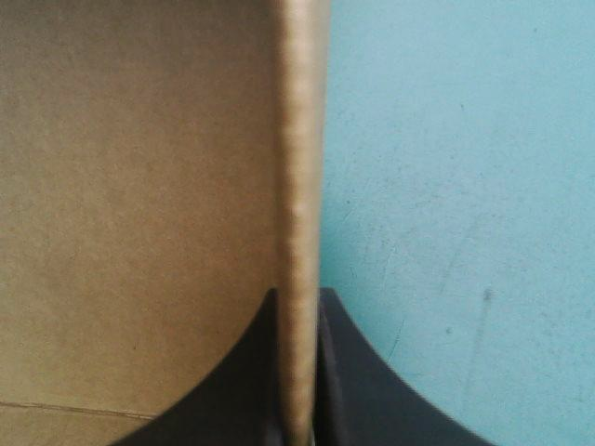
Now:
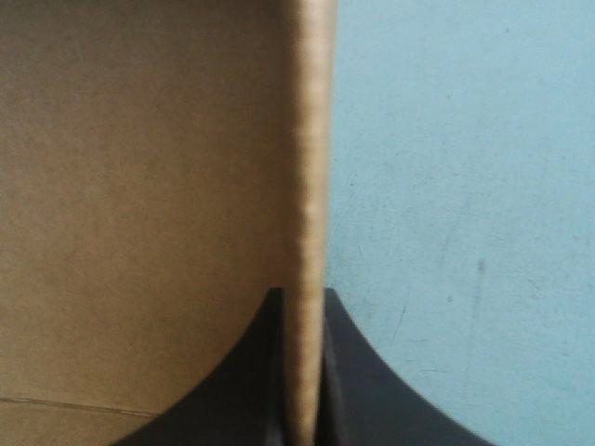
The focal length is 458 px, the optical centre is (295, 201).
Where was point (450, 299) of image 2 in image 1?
[449, 331]
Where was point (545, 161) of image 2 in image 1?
[571, 179]
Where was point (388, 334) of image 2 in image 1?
hidden
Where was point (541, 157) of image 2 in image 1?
[566, 175]
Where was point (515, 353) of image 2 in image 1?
[521, 395]
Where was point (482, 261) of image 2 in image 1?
[488, 290]
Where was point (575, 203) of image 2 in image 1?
out of view
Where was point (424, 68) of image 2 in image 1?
[435, 74]
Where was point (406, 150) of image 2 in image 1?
[410, 164]
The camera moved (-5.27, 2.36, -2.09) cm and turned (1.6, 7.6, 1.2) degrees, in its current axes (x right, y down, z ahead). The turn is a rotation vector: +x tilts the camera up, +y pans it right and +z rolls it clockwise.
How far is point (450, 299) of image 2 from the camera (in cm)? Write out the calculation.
Same point in image 1: (449, 331)
Lens distortion: small
Without the rotation = (449, 331) rotated by (-1.6, -7.6, -1.2) degrees = (388, 338)
Shift in x = 388 - 450 = -62 px
Pixels from centre = 388 - 295 = 93 px
Depth = (focal length * move right - pixels from centre * move ahead) / shift = (458 * (-5.27) - 93 * (-2.09)) / (-62) = (-2413.66 - (-194.37)) / (-62) = -2219.29 / (-62) = 35.8 cm
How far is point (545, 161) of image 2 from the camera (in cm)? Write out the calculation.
Same point in image 1: (571, 179)
Lens distortion: small
Without the rotation = (571, 179) rotated by (-1.6, -7.6, -1.2) degrees = (493, 188)
Shift in x = 493 - 545 = -52 px
Pixels from centre = 493 - 295 = 198 px
Depth = (focal length * move right - pixels from centre * move ahead) / shift = (458 * (-5.27) - 198 * (-2.09)) / (-52) = (-2413.66 - (-413.82)) / (-52) = -1999.84 / (-52) = 38.5 cm
